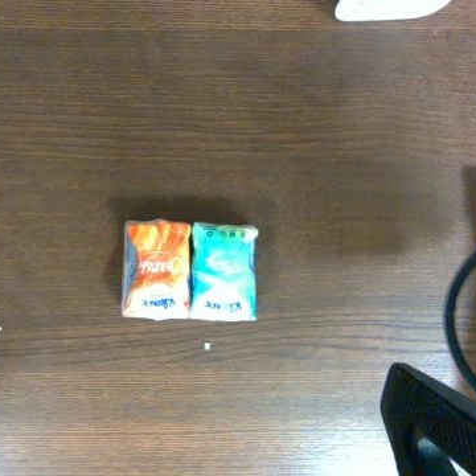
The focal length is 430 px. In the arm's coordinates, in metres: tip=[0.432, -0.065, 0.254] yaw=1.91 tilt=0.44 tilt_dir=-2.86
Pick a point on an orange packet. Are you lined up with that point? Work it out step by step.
Orange packet: at (156, 250)
Spot straight below the gripper: (164, 277)
Gap right in the image ≈ -0.006 m
Gap up in the image ≈ 0.021 m
Image right, in the arm's axes = (cos(yaw), sin(yaw)) = (cos(1.91), sin(1.91)) = (-0.333, 0.943)
Image up, in the arm's axes = (-sin(yaw), cos(yaw)) = (-0.943, -0.333)
Move = gap right × image right + gap up × image up = -0.006 × (-0.333, 0.943) + 0.021 × (-0.943, -0.333) = (-0.018, -0.013) m
Goal = tip + move = (0.432, -0.065) + (-0.018, -0.013) = (0.414, -0.078) m
Distance to move = √((-0.018)² + (-0.013)²) = 0.022 m
Lined up (within 0.02 m)? 0.022 ≥ 0.02, so no
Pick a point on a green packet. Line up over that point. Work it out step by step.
Green packet: at (224, 242)
Spot straight below the gripper: (164, 277)
Gap right in the image ≈ 0.045 m
Gap up in the image ≈ 0.028 m
Image right, in the arm's axes = (cos(yaw), sin(yaw)) = (cos(1.91), sin(1.91)) = (-0.333, 0.943)
Image up, in the arm's axes = (-sin(yaw), cos(yaw)) = (-0.943, -0.333)
Move = gap right × image right + gap up × image up = 0.045 × (-0.333, 0.943) + 0.028 × (-0.943, -0.333) = (-0.041, 0.033) m
Goal = tip + move = (0.432, -0.065) + (-0.041, 0.033) = (0.391, -0.032) m
Distance to move = √((-0.041)² + 0.033²) = 0.053 m
Lined up before the move (within 0.02 m)? 0.053 ≥ 0.02, so no
